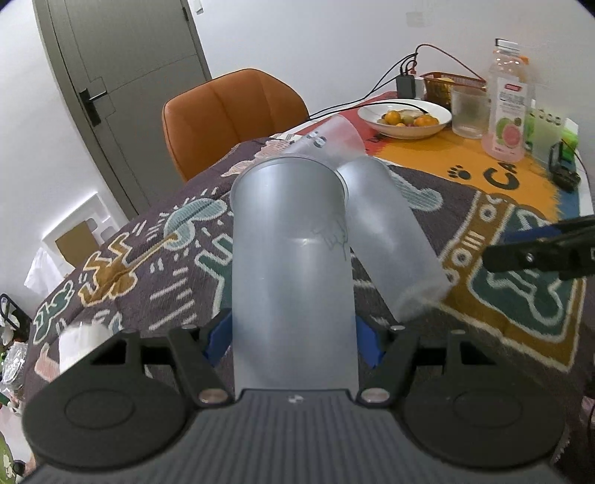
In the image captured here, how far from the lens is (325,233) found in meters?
0.140

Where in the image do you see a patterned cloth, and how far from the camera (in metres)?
[149,253], 0.360 metres

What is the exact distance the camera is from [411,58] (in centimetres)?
51.8

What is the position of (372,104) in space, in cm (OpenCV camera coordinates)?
(17.5, -32.9, 55.0)

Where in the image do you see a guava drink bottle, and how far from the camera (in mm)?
(508, 104), 302 mm

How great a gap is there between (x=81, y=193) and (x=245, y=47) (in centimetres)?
117.8

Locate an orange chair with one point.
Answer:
[231, 115]

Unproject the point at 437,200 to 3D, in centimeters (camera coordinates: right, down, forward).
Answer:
(17.5, -6.0, 30.6)

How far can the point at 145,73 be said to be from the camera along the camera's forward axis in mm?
1158

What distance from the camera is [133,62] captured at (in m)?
1.077

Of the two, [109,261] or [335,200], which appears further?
[109,261]

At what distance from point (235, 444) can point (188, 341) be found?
2.00 inches

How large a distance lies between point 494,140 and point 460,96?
0.120 m

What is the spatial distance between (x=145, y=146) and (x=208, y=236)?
1.387 metres

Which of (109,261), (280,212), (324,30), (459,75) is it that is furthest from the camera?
(324,30)

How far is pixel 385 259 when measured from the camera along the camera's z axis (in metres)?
0.213

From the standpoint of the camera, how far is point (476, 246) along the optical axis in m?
0.249

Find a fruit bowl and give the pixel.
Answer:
(405, 119)

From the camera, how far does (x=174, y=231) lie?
382 mm

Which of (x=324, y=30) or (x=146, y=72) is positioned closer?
(x=324, y=30)

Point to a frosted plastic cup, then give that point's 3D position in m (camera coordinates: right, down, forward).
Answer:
[290,253], at (-0.002, 0.002, 0.133)

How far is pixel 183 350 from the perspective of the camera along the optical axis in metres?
0.080

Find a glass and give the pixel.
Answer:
(469, 114)
